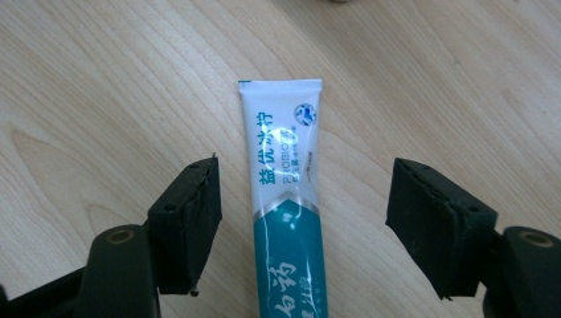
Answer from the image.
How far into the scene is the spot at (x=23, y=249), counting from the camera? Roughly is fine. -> 6 inches
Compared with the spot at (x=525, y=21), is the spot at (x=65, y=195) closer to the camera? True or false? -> true
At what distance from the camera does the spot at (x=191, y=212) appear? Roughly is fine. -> 3 inches
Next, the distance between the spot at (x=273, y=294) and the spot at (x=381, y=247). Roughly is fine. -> 3 inches
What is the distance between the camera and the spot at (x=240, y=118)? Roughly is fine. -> 6 inches
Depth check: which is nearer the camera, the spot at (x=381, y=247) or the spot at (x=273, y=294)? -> the spot at (x=273, y=294)
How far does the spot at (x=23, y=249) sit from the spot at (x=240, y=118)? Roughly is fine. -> 5 inches
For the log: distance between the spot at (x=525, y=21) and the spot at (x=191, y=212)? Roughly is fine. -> 9 inches
